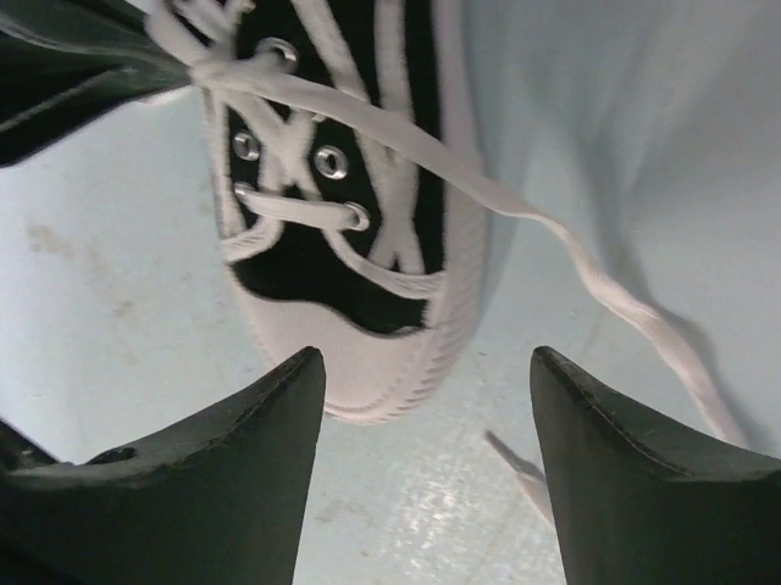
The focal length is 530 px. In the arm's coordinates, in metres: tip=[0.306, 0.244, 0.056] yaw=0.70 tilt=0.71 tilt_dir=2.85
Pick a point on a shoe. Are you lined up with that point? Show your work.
Shoe: at (292, 61)
Spot straight below the gripper: (445, 338)
Offset right in the image ≈ -0.023 m
Offset up in the image ≈ 0.077 m
Image right, in the arm's axes = (cos(yaw), sin(yaw)) = (cos(0.70), sin(0.70)) = (0.765, 0.644)
Image up, in the arm's axes = (-sin(yaw), cos(yaw)) = (-0.644, 0.765)
Move = offset right * image right + offset up * image up = -0.023 * (0.765, 0.644) + 0.077 * (-0.644, 0.765) = (-0.067, 0.044) m
Target = tip + move = (0.306, 0.244) + (-0.067, 0.044) = (0.239, 0.288) m
Distance to move = sqrt((-0.067)^2 + 0.044^2) = 0.080 m
Lined up (within 0.02 m)? 0.080 >= 0.02, so no
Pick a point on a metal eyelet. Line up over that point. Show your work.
Metal eyelet: at (331, 161)
Spot straight below the gripper: (445, 338)
Offset right in the image ≈ -0.024 m
Offset up in the image ≈ 0.054 m
Image right, in the arm's axes = (cos(yaw), sin(yaw)) = (cos(0.70), sin(0.70)) = (0.765, 0.644)
Image up, in the arm's axes = (-sin(yaw), cos(yaw)) = (-0.644, 0.765)
Move = offset right * image right + offset up * image up = -0.024 * (0.765, 0.644) + 0.054 * (-0.644, 0.765) = (-0.053, 0.026) m
Target = tip + move = (0.306, 0.244) + (-0.053, 0.026) = (0.253, 0.270) m
Distance to move = sqrt((-0.053)^2 + 0.026^2) = 0.059 m
Lined up to begin with (within 0.02 m)? 0.059 >= 0.02, so no
